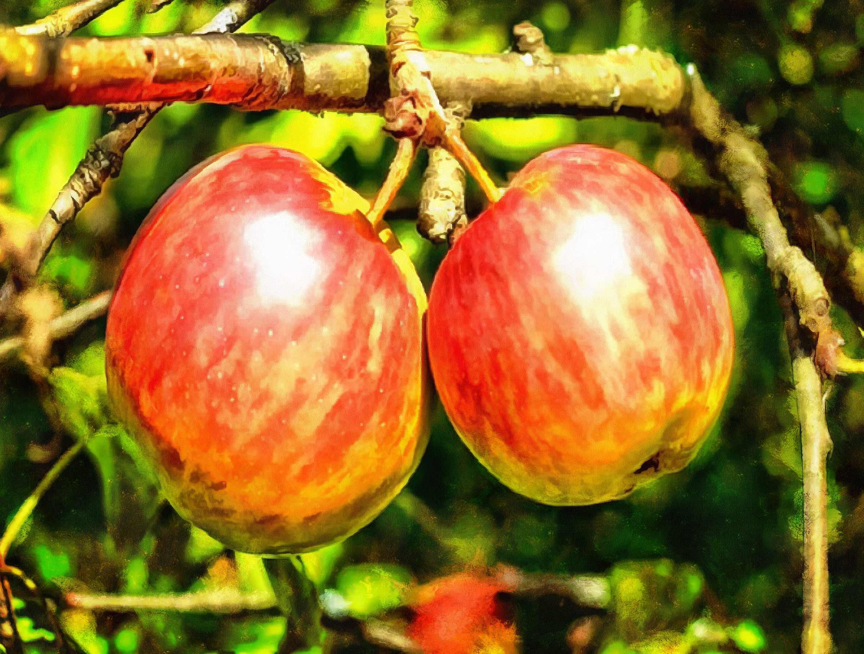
depth check: the thin twig seen at (765, 217) beyond the apple seen at (271, 352)?
(A) Yes (B) No
=> A
Is the camera closer to the apple stem seen at (393, 180) than to pixel (1, 50)?
(A) Yes (B) No
=> B
How far is the apple seen at (271, 352) away from the thin twig seen at (765, 217)?
(A) 11 centimeters (B) 4 centimeters (C) 2 centimeters (D) 6 centimeters
=> A
the camera and pixel (165, 167) less than 50 centimeters apart?
(A) Yes (B) No
=> A
I want to know how far the apple stem seen at (393, 180) is from pixel (765, 387).
(A) 8 centimeters (B) 3 centimeters (C) 5 centimeters (D) 11 centimeters
=> D
distance from camera to pixel (765, 387)?
(A) 30 centimeters (B) 13 centimeters (C) 19 centimeters
=> A
distance pixel (165, 167) and pixel (1, 50)
(A) 19 centimeters (B) 4 centimeters (C) 11 centimeters (D) 6 centimeters
=> C
